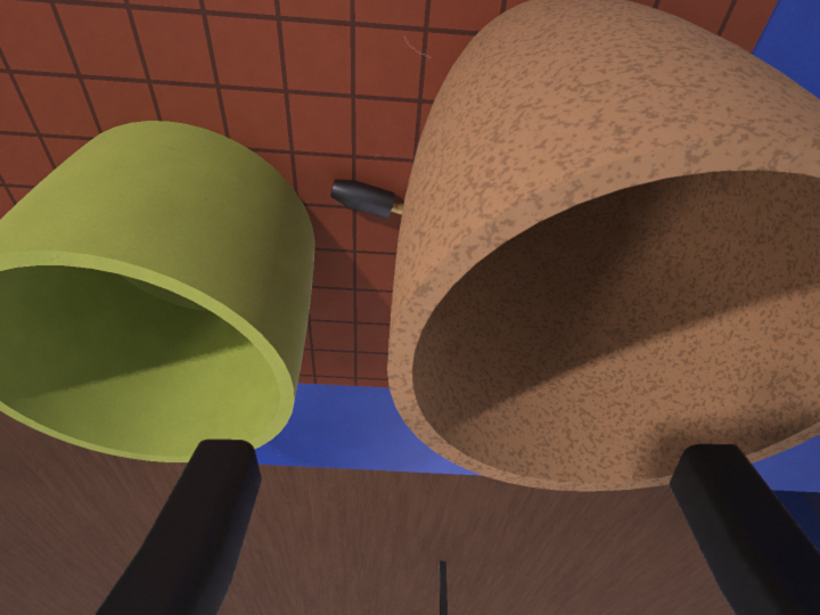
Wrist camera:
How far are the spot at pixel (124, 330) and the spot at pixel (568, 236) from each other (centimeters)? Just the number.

18

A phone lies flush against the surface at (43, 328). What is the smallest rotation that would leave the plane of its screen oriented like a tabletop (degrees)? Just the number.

88

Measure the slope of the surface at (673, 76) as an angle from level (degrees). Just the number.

88

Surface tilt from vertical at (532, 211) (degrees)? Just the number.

90

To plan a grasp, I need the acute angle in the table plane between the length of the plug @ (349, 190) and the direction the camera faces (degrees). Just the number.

71

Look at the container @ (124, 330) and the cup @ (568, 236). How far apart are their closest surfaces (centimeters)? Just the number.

4

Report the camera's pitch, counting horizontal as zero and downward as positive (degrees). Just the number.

44

